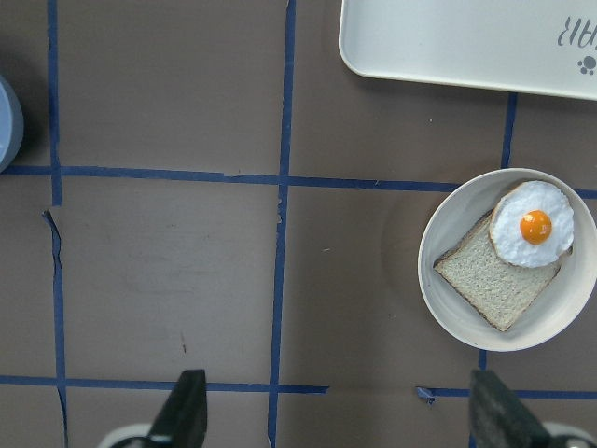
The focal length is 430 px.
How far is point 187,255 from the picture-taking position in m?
0.48

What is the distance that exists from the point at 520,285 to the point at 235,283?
31.6 centimetres

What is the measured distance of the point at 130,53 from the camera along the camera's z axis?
448 millimetres

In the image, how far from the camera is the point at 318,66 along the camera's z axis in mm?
457

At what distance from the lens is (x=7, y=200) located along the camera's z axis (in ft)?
1.52

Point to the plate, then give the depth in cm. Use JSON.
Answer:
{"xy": [448, 309], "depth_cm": 48.2}

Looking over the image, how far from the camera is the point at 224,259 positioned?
48.1 centimetres

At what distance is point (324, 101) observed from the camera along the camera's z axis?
46.2 cm

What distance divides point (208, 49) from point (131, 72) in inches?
3.28

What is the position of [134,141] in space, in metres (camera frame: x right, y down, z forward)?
(-0.177, -0.090, 0.460)

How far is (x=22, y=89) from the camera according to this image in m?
0.45

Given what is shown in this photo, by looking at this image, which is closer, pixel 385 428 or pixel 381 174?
pixel 381 174

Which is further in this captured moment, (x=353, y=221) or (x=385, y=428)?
(x=385, y=428)

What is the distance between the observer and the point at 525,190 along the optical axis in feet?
1.50

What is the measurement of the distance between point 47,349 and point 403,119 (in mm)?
473

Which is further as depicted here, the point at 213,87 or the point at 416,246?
the point at 416,246

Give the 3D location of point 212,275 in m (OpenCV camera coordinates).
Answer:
(-0.099, 0.056, 0.483)

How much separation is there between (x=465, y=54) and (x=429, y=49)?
0.130 feet
